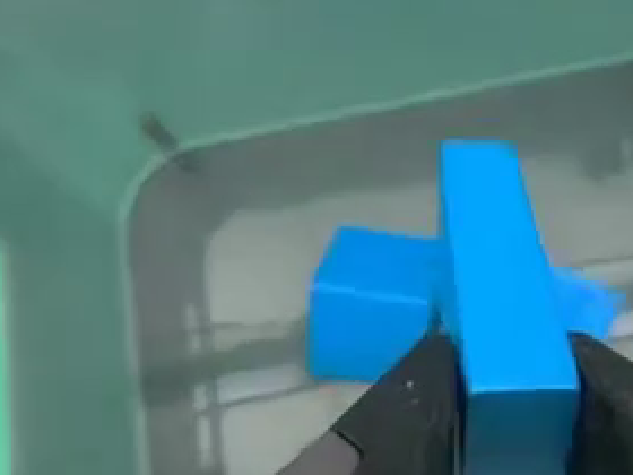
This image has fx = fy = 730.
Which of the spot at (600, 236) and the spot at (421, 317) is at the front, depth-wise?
the spot at (421, 317)

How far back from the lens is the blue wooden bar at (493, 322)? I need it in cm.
9.4 cm

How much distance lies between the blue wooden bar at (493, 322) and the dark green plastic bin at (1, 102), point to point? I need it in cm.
12.9 cm

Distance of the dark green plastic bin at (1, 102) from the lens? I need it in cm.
17.5 cm

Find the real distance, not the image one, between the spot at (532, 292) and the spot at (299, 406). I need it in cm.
11.1 cm

